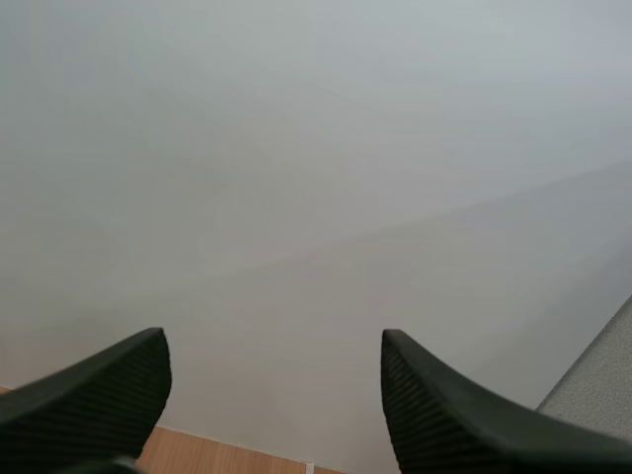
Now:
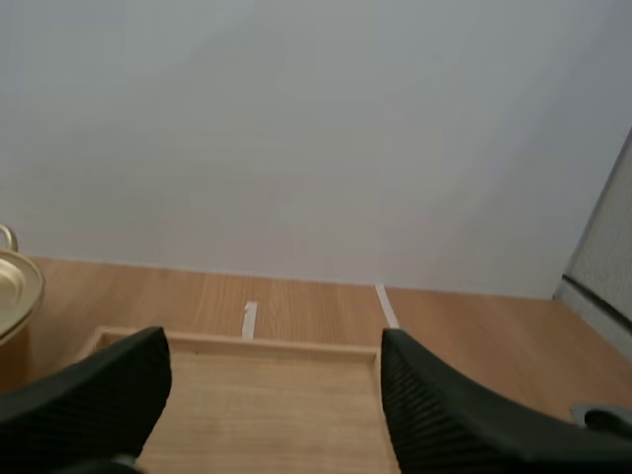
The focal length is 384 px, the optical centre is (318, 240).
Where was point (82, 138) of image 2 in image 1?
[80, 324]
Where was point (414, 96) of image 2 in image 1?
[364, 347]
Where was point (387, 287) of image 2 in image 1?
[317, 467]
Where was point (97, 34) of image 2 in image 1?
[107, 265]
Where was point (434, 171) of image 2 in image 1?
[373, 397]
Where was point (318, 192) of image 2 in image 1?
[271, 394]
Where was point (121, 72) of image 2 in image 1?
[122, 292]
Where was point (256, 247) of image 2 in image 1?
[211, 419]
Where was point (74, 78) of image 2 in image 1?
[82, 288]
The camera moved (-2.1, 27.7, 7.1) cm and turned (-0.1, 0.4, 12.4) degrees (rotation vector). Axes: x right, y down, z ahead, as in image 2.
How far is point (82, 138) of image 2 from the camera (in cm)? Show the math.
Match in image 1: (80, 324)
Lens distortion: small
Without the rotation = (80, 324) rotated by (0.1, -0.4, -12.4) degrees = (100, 373)
Shift in y = 373 - 138 = 235 px
Pixels from centre = 373 - 240 = 133 px
Depth = (focal length × move down - pixels from centre × move ahead) / shift = (384 × 27.7 - 133 × 7.1) / 235 = (10636.8 - 944.3) / 235 = 9692.5 / 235 = 41.2 cm
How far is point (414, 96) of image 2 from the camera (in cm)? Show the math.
Match in image 1: (364, 347)
Lens distortion: small
Without the rotation = (364, 347) rotated by (0.1, -0.4, -12.4) degrees = (383, 334)
Shift in y = 334 - 96 = 238 px
Pixels from centre = 334 - 240 = 94 px
Depth = (focal length × move down - pixels from centre × move ahead) / shift = (384 × 27.7 - 94 × 7.1) / 238 = (10636.8 - 667.4) / 238 = 9969.4 / 238 = 41.9 cm
